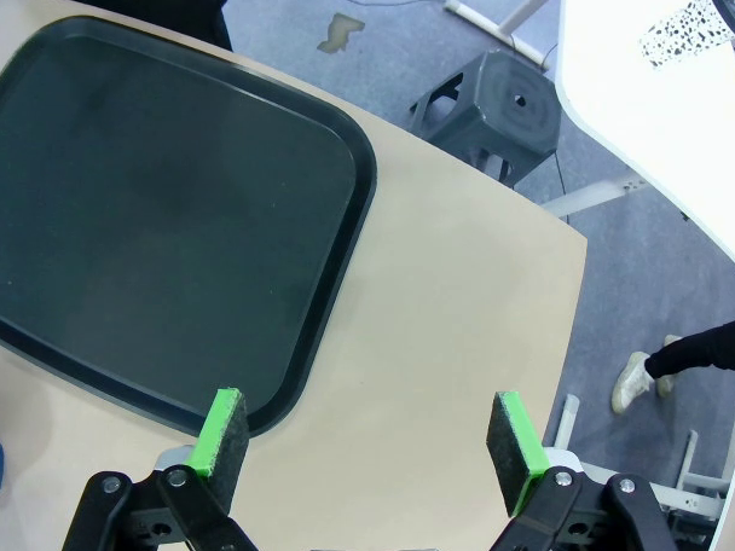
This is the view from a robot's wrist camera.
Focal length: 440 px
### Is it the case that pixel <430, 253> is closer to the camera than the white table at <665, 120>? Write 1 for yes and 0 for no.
1

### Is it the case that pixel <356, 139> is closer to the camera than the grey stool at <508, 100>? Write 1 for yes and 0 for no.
1

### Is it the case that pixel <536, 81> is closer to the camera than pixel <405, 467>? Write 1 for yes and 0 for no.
0

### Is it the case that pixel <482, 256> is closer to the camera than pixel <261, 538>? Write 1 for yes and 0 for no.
0

